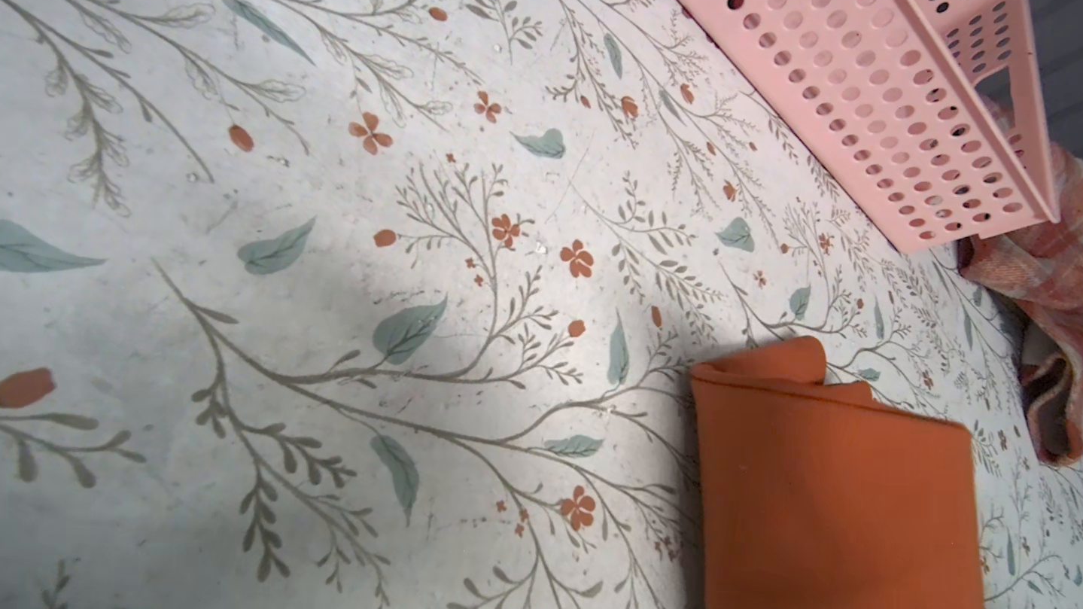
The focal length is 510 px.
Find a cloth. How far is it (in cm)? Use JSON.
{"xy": [838, 494], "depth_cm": 17.9}
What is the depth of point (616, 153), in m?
0.240
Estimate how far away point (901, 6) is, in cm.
25.8
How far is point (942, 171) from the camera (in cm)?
32.0
